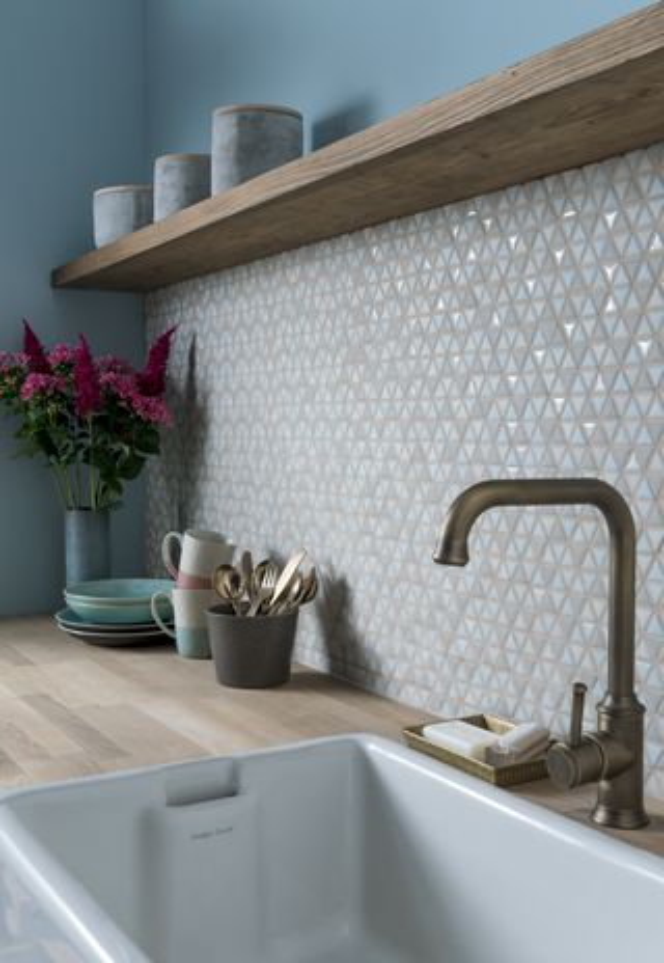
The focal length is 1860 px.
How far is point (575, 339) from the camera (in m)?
2.20
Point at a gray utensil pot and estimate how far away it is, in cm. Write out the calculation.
Pixel: (252, 648)
Opposite edges: (210, 636), (291, 658)
Size in the image = sqrt((291 - 210)^2 + (658 - 636)^2) = 84 px
Actual size: about 11.6 cm
Depth = focal length * actual size / size in the image = 1860 * 11.6 / 84 = 256.9 cm
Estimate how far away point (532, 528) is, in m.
2.27
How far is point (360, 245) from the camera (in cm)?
258.7
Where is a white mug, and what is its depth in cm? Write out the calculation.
Pixel: (187, 619)
Opposite edges: (177, 590), (198, 656)
Size in the image = sqrt((198 - 177)^2 + (656 - 590)^2) = 69 px
Actual size: about 10.3 cm
Depth = focal length * actual size / size in the image = 1860 * 10.3 / 69 = 277.7 cm
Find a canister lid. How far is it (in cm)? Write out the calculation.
Pixel: (258, 108)
Opposite edges: (216, 108), (301, 115)
Size in the image = sqrt((301 - 216)^2 + (115 - 108)^2) = 85 px
Actual size: about 11.6 cm
Depth = focal length * actual size / size in the image = 1860 * 11.6 / 85 = 253.8 cm
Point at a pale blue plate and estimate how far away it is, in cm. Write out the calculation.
Pixel: (117, 600)
Opposite edges: (65, 600), (167, 600)
Size in the image = 167 - 65 = 102 px
Actual size: about 15.8 cm
Depth = focal length * actual size / size in the image = 1860 * 15.8 / 102 = 288.1 cm
